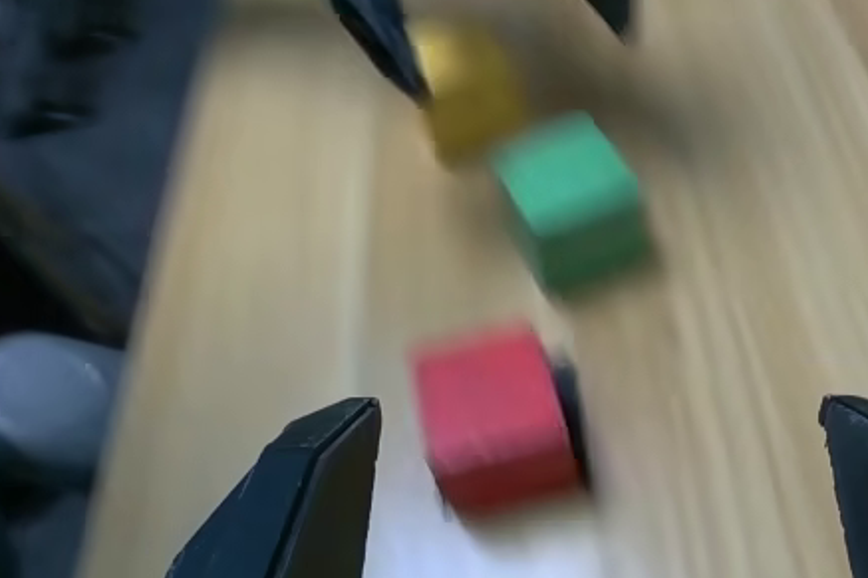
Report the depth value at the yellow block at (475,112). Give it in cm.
32.2 centimetres.

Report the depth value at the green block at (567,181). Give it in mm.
256 millimetres.

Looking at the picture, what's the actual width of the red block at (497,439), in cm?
3.8 centimetres.

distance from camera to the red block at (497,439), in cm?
21.3 centimetres.

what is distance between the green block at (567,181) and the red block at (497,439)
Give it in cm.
9.5 centimetres.

